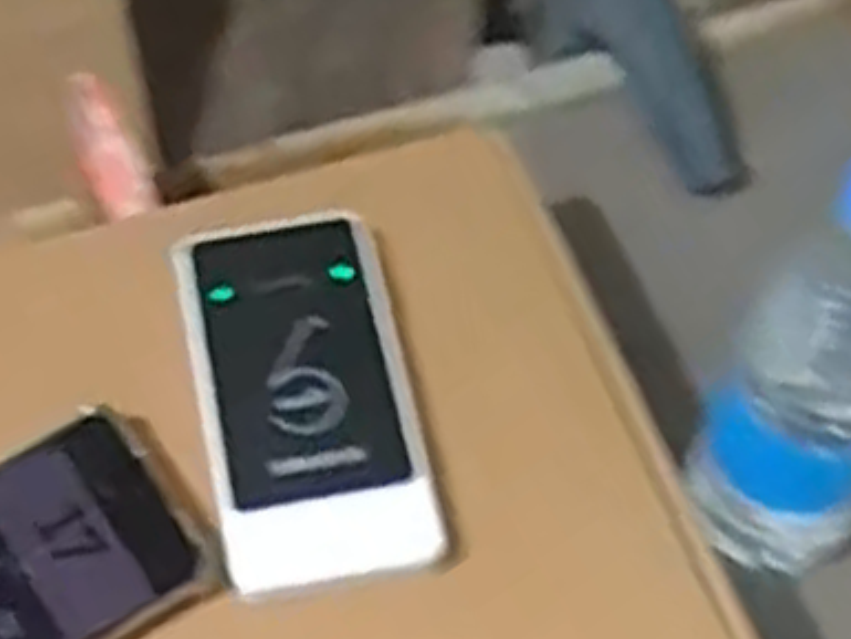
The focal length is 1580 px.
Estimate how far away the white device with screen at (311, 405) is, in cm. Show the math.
Endpoints: (280, 222), (343, 581)
Physical size ≈ 12.8 cm
Size in the image = sqrt((343 - 280)^2 + (581 - 222)^2) = 364 px
Distance from the camera = focal length * physical size / size in the image = 1580 * 12.8 / 364 = 55.6 cm
